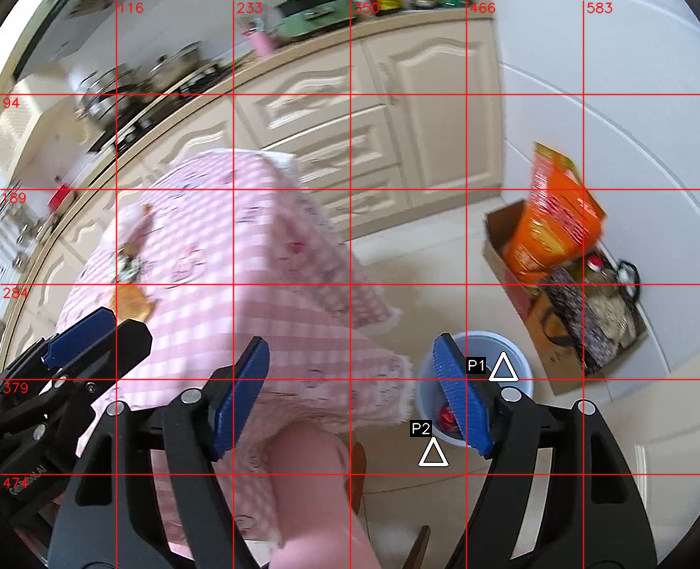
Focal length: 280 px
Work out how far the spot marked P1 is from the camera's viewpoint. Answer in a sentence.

It's about 58.7 centimetres away.

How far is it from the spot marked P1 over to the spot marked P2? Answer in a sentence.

The distance is about 31.3 centimetres.

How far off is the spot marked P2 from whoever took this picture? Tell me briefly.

Approximately 67.0 centimetres.

